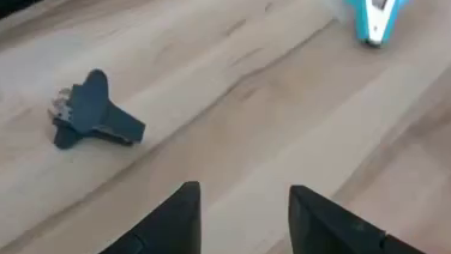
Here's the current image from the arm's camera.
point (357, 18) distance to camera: 30.9 cm
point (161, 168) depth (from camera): 24.3 cm
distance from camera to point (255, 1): 30.2 cm
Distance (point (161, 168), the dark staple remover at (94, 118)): 5.8 cm
